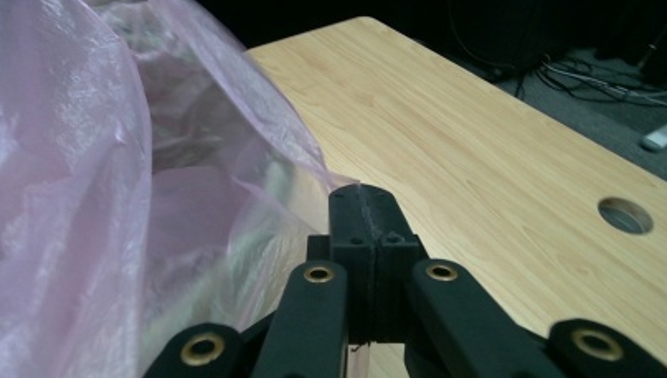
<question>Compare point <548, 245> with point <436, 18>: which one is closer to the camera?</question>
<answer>point <548, 245></answer>
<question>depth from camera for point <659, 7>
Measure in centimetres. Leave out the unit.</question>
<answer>164.1</answer>
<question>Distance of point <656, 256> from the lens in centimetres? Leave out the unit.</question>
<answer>33.8</answer>
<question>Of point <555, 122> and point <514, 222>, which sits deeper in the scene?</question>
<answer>point <555, 122></answer>
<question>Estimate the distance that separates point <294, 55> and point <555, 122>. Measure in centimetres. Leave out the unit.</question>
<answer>40.3</answer>
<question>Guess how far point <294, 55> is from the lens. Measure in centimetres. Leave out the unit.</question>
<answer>59.9</answer>
